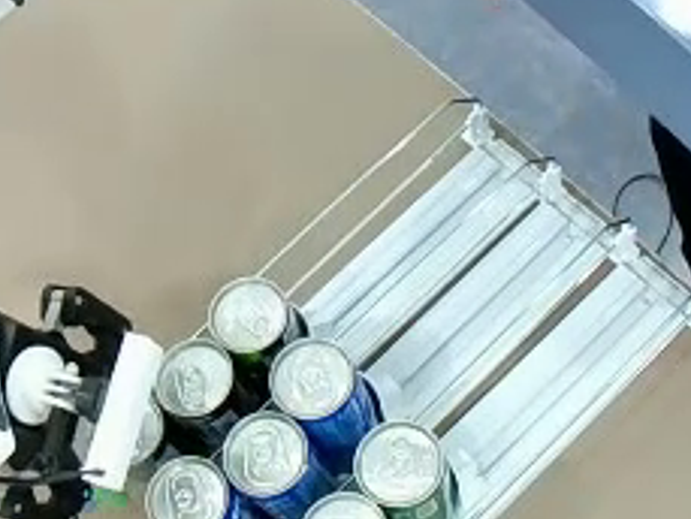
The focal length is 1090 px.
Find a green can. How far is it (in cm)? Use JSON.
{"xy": [405, 469], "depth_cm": 61.4}
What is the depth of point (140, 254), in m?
0.858
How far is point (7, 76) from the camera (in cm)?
95.2
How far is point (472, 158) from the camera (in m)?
0.834
